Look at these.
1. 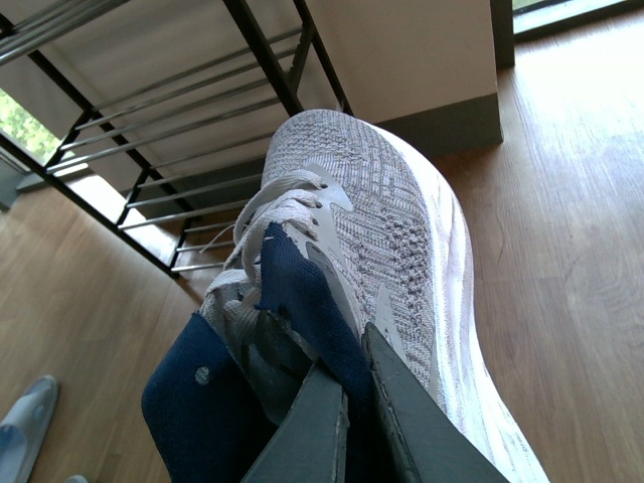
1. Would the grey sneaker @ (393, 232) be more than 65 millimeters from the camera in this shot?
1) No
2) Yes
2
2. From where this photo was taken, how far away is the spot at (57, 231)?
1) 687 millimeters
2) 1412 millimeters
2
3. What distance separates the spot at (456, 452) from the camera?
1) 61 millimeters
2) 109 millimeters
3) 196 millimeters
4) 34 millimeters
1
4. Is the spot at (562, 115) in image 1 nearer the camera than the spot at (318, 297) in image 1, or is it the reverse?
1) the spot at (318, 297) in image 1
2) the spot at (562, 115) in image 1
1
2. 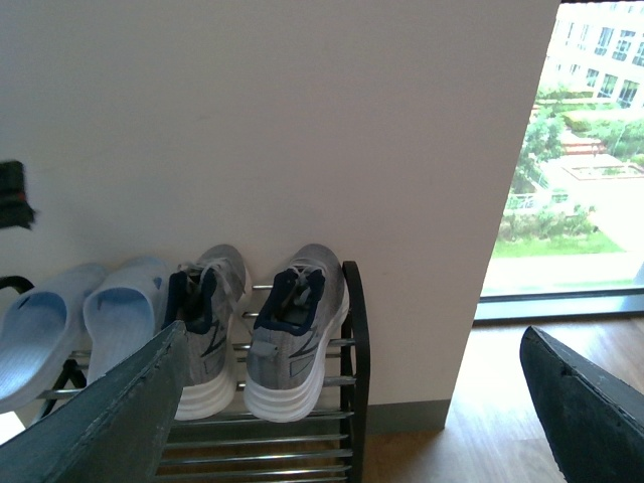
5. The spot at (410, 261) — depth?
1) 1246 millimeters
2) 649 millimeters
2
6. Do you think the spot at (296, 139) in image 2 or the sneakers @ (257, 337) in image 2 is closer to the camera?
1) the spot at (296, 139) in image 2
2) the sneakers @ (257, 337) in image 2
2
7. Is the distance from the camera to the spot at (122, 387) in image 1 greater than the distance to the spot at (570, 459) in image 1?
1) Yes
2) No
1
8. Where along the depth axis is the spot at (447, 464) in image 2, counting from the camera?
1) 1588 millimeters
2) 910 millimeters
2
